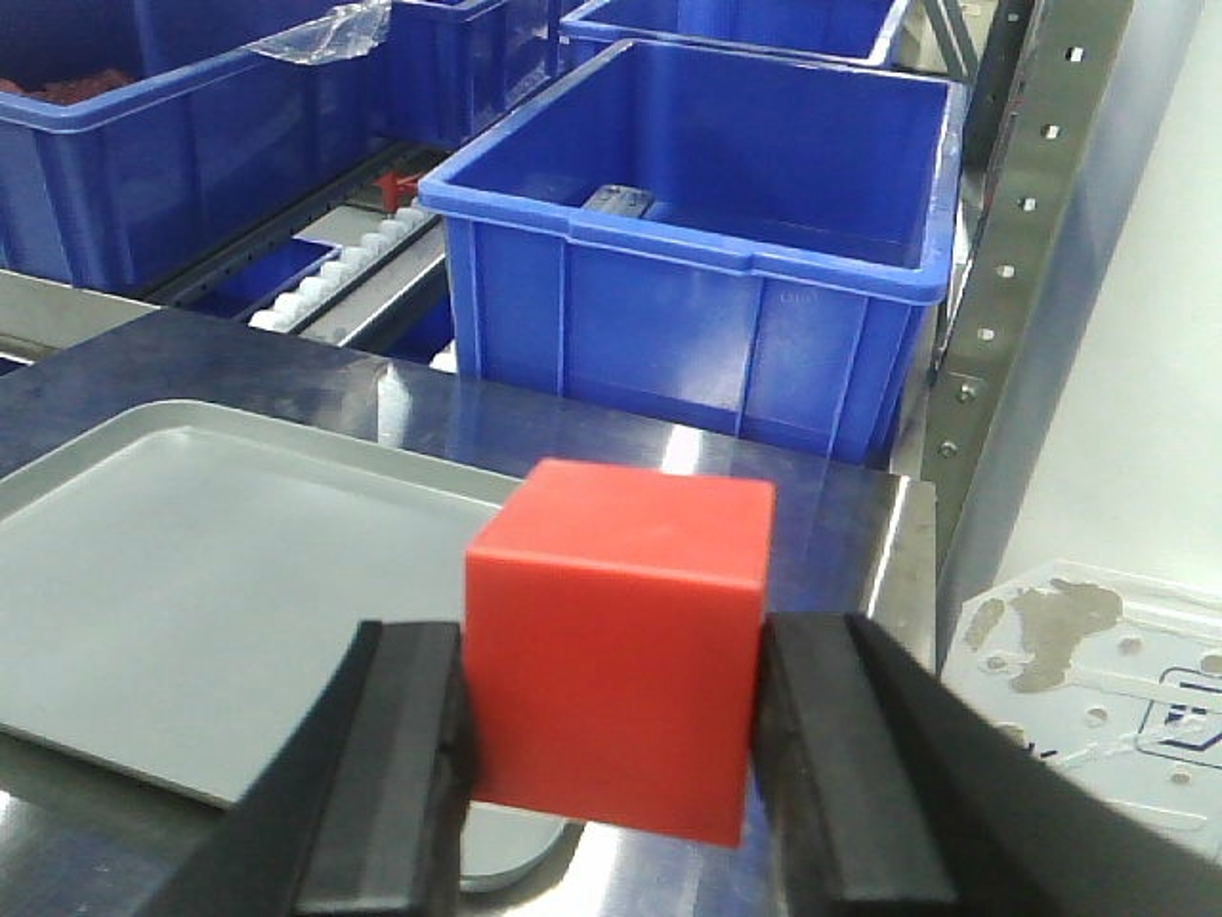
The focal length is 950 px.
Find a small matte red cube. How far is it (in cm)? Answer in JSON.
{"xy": [617, 581], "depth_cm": 10.6}
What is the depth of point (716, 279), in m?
0.595
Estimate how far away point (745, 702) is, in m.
0.108
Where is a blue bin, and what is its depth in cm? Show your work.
Pixel: (753, 310)
Edges: (420, 199), (947, 278)
Size in the image = sqrt((947 - 420)^2 + (278 - 199)^2) = 533 px
Real size: about 33.5 cm
Distance = focal length * real size / size in the image = 950 * 33.5 / 533 = 59.7 cm
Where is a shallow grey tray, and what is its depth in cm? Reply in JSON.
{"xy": [197, 553], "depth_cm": 48.1}
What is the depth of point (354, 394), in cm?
65.1
